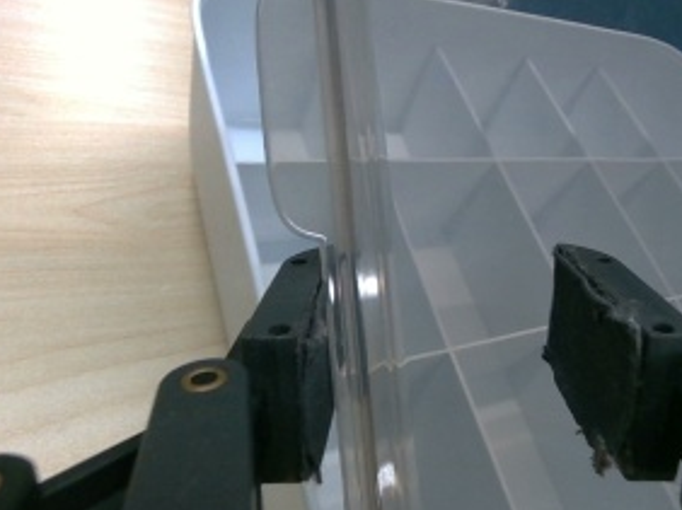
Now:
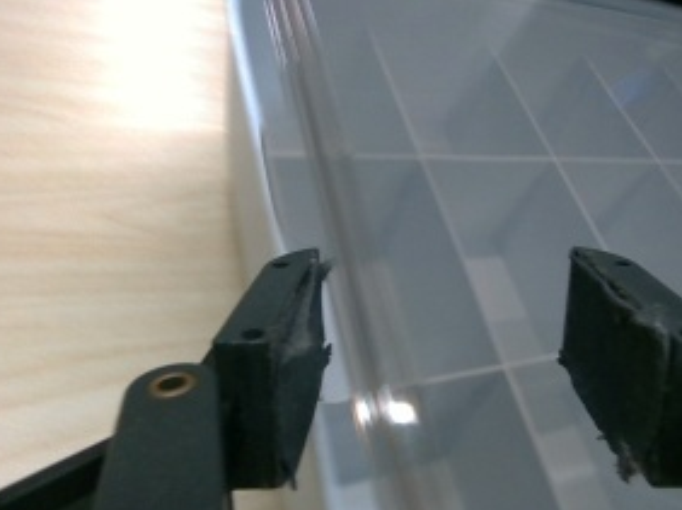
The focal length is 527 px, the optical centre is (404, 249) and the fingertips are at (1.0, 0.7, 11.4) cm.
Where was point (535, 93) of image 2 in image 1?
[481, 98]
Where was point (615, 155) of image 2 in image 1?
[552, 155]
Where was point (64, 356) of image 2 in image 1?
[40, 346]
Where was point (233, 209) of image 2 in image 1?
[198, 202]
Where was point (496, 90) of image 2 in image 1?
[446, 97]
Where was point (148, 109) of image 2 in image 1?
[107, 103]
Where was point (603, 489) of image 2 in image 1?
[539, 457]
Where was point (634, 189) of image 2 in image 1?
[568, 187]
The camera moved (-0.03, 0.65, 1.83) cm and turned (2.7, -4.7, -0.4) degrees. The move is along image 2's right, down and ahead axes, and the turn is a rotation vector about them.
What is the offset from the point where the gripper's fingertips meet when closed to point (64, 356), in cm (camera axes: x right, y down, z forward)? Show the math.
In image 1: (40, 346)
Lens distortion: small
Without the rotation = (40, 346) rotated by (-2.7, 4.7, 0.4) degrees = (97, 364)
Parallax in x = 97 − 64 = 33 px
Pixels from centre = 97 − 404 = -307 px
Depth = (focal length × move right − pixels from centre × move ahead) ÷ parallax = (527 × (-0.03) − (-307) × 1.83) ÷ 33 = (-15.81 − (-561.81)) ÷ 33 = 546 ÷ 33 = 16.5 cm
Right of the camera ≈ -10.8 cm
Down from the camera ≈ 3.4 cm
Offset = (right, down, depth) − fingertips = (-10.8, 3.4, 16.5) − (1.0, 0.7, 11.4) = (-11.8, 2.7, 5.1) cm
Between the fingers? no
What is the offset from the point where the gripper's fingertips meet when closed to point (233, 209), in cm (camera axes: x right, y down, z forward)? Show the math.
In image 1: (198, 202)
Lens distortion: small
Without the rotation = (198, 202) rotated by (-2.7, 4.7, 0.4) degrees = (247, 227)
Parallax in y = 227 − 209 = 18 px
Pixels from centre = 227 − 249 = -22 px
Depth = (focal length × move down − pixels from centre × move ahead) ÷ parallax = (527 × 0.65 − (-22) × 1.83) ÷ 18 = (342.55 − (-40.26)) ÷ 18 = 382.81 ÷ 18 = 21.3 cm
Right of the camera = (x − centre x) × depth ÷ focal length = (233 − 404) × 21.3 ÷ 527 = -6.9 cm
Down from the camera = (y − centre y) × depth ÷ focal length = (209 − 249) × 21.3 ÷ 527 = -1.6 cm
Offset = (right, down, depth) − fingertips = (-6.9, -1.6, 21.3) − (1.0, 0.7, 11.4) = (-7.9, -2.3, 9.9) cm
Between the fingers? no
